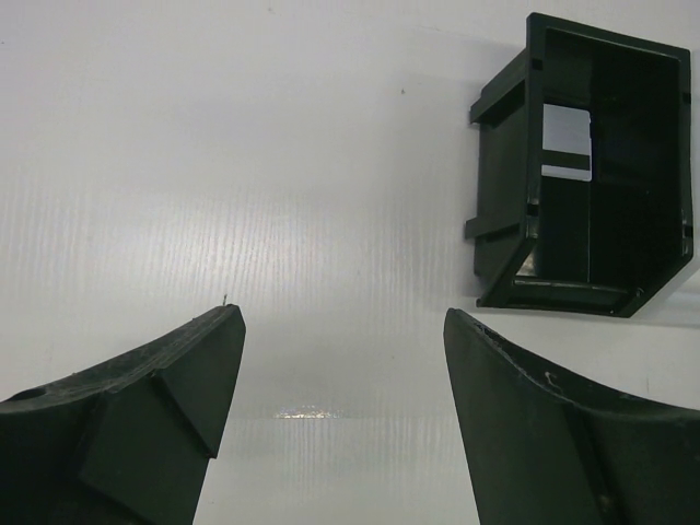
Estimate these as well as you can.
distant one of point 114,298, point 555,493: Point 114,298.
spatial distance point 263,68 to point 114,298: 18.2 cm.
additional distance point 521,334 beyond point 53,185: 5.9 cm.
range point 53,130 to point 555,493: 32.1 cm.
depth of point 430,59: 32.4 cm.
